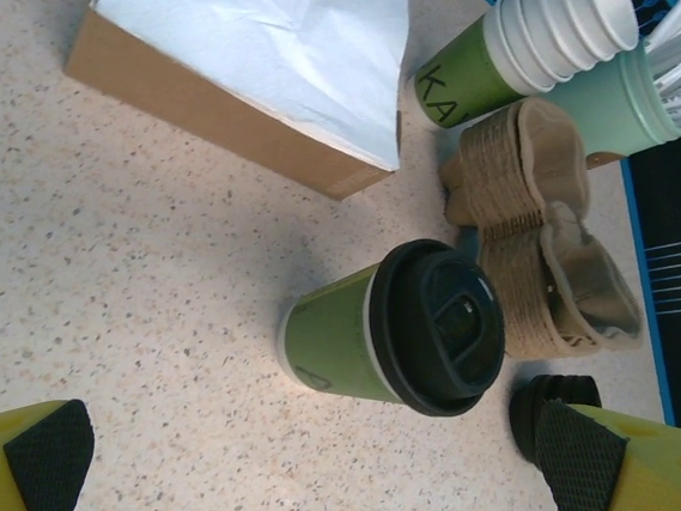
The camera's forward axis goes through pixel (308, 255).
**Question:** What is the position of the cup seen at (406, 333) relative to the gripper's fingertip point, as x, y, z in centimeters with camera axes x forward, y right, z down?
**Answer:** (11.6, 4.3, 0.1)

